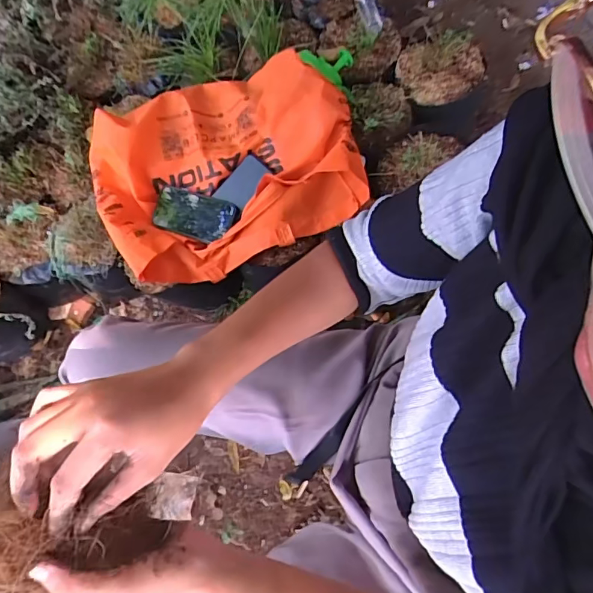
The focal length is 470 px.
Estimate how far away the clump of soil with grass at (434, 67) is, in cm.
79.4
